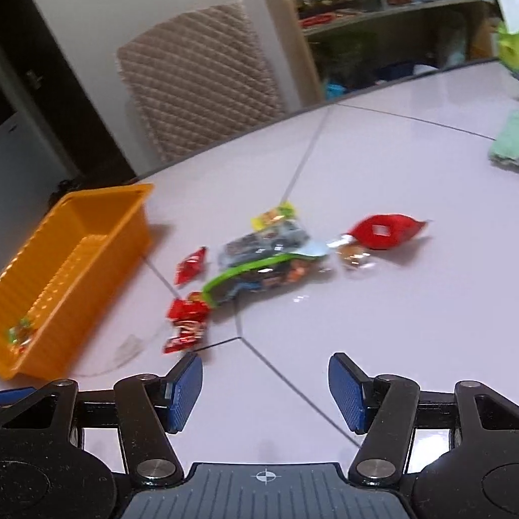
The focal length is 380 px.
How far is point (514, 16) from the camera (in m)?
0.385
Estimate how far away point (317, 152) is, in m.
0.471
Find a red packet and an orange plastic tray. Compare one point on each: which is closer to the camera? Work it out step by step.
Red packet: pixel (384, 230), depth ≈ 30.0 cm
Orange plastic tray: pixel (39, 280), depth ≈ 47.1 cm
Depths: 30.0 < 47.1
Closer to the camera: red packet
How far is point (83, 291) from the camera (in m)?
0.358
